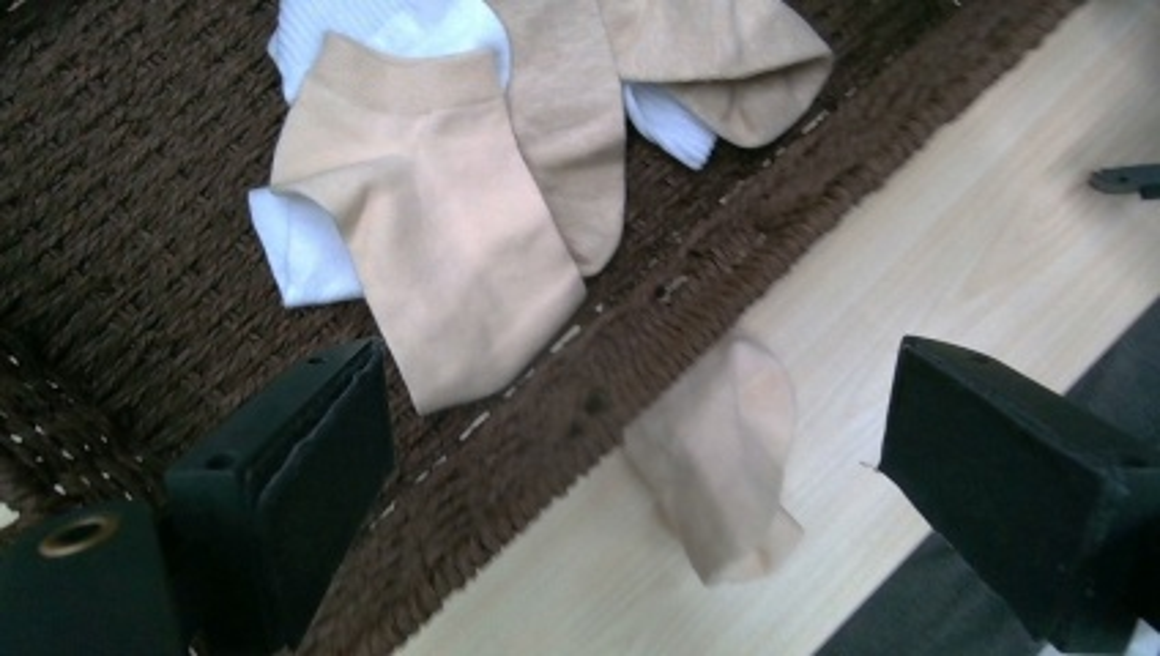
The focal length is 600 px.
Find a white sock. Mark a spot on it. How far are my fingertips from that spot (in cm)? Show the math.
Where the fingertips would meet: at (631, 367), depth ≈ 11.4 cm
White sock: at (666, 124), depth ≈ 24.6 cm
Ahead = object depth − fingertip depth = 24.6 − 11.4 = 13.2 cm
Right of the fingertips ≈ 2.6 cm
Down from the fingertips ≈ -9.2 cm
Total distance = √(ahead² + right² + down²) = √(13.2² + 2.6² + (-9.2)²) = 16.3 cm
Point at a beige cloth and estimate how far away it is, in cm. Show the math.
Pixel: (709, 435)
Edge pixels: (660, 506), (792, 428)
Span in the image = √((792 − 660)² + (506 − 428)²) = 153 px
Actual span ≈ 7.1 cm
Depth = focal length × actual span ÷ span in the image = 600 × 7.1 ÷ 153 = 27.8 cm
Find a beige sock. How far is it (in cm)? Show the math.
Pixel: (398, 154)
Edge pixels: (350, 41), (490, 391)
Span in the image = √((490 − 350)² + (391 − 41)²) = 377 px
Actual span ≈ 14.2 cm
Depth = focal length × actual span ÷ span in the image = 600 × 14.2 ÷ 377 = 22.6 cm
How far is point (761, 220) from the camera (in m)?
0.191
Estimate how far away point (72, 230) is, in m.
0.232
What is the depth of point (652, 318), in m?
0.188
